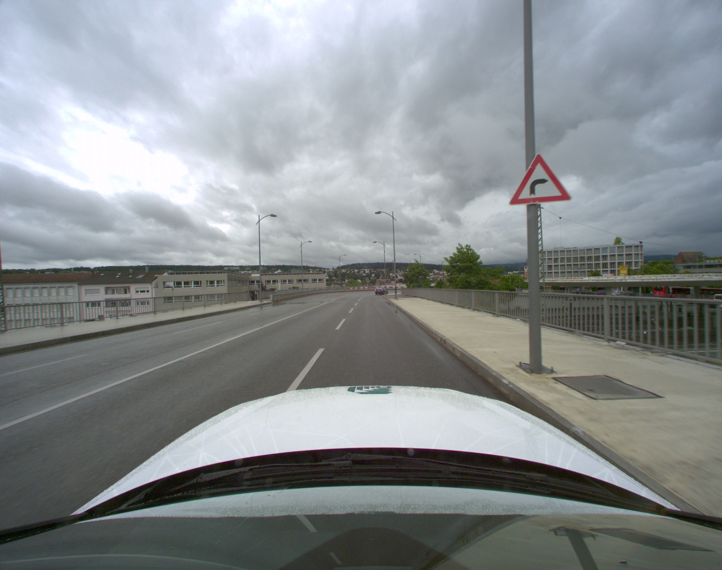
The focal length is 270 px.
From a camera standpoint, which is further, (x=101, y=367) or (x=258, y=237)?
(x=258, y=237)

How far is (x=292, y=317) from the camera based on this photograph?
1317 cm

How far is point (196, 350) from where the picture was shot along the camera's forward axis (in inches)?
257

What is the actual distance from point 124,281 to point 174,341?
6926 centimetres

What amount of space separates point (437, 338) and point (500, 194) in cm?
431

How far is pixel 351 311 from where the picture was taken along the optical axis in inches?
638

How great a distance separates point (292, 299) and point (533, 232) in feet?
84.8

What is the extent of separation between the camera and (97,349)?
23.9ft

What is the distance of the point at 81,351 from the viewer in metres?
7.02

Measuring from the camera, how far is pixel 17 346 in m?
7.78

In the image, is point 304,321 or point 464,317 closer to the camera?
point 464,317

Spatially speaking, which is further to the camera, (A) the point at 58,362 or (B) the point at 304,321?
(B) the point at 304,321

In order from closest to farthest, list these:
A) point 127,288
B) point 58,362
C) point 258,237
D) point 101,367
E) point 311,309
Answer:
point 101,367 < point 58,362 < point 311,309 < point 258,237 < point 127,288

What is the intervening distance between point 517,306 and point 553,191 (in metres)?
5.87

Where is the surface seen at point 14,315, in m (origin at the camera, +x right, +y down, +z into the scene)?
(-13.14, 1.19, 10.10)

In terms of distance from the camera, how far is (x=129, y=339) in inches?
345

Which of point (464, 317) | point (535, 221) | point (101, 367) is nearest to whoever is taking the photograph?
point (101, 367)

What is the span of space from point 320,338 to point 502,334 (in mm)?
4862

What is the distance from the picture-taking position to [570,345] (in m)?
5.39

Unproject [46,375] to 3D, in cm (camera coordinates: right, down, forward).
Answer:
(-590, 167, 499)

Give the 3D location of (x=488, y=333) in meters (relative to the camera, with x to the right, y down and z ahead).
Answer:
(3.17, 1.28, 7.01)

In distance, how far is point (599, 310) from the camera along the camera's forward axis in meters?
5.71

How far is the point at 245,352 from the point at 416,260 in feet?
113
